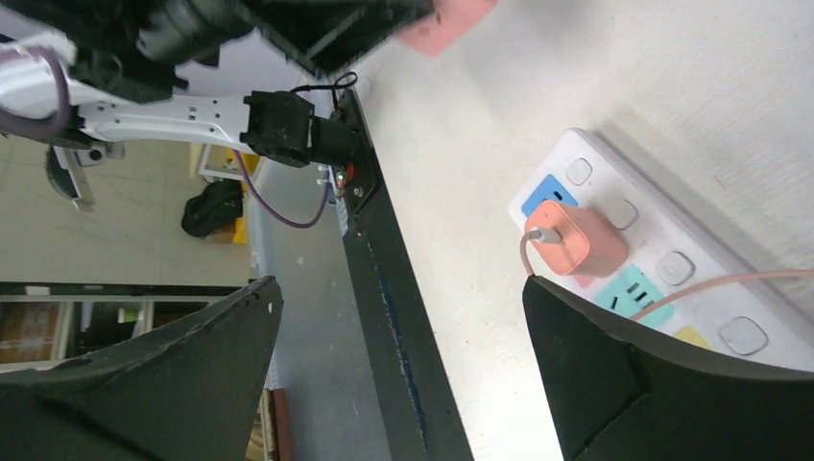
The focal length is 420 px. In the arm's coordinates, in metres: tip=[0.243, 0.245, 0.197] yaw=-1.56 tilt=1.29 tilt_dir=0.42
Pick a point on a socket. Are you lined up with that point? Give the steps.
Socket: pixel (632, 292)
Going straight down, the gripper lands at: (615, 288)
Offset right in the image: about 0.009 m
Offset up in the image: about -0.002 m
Image right, in the arm's axes = (cos(yaw), sin(yaw)) = (cos(-1.56), sin(-1.56)) = (0.011, -1.000)
Image up, in the arm's axes = (-sin(yaw), cos(yaw)) = (1.000, 0.011)
Move = offset right * image right + offset up * image up = 0.009 * (0.011, -1.000) + (-0.002) * (1.000, 0.011) = (-0.002, -0.009) m
Goal = tip + move = (0.243, 0.245) + (-0.002, -0.009) = (0.241, 0.236) m
Length of the move = sqrt((-0.002)^2 + (-0.009)^2) = 0.009 m
Lined up (within 0.02 m)? 0.009 < 0.02, so yes
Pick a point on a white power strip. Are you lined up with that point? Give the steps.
White power strip: pixel (736, 319)
Going straight down, the gripper lands at: (615, 288)
Offset right in the image: about 0.055 m
Offset up in the image: about -0.017 m
Image right, in the arm's axes = (cos(yaw), sin(yaw)) = (cos(-1.56), sin(-1.56)) = (0.011, -1.000)
Image up, in the arm's axes = (-sin(yaw), cos(yaw)) = (1.000, 0.011)
Move = offset right * image right + offset up * image up = 0.055 * (0.011, -1.000) + (-0.017) * (1.000, 0.011) = (-0.016, -0.055) m
Goal = tip + move = (0.243, 0.245) + (-0.016, -0.055) = (0.227, 0.190) m
Length of the move = sqrt((-0.016)^2 + (-0.055)^2) = 0.057 m
Lined up (within 0.02 m)? 0.057 >= 0.02, so no
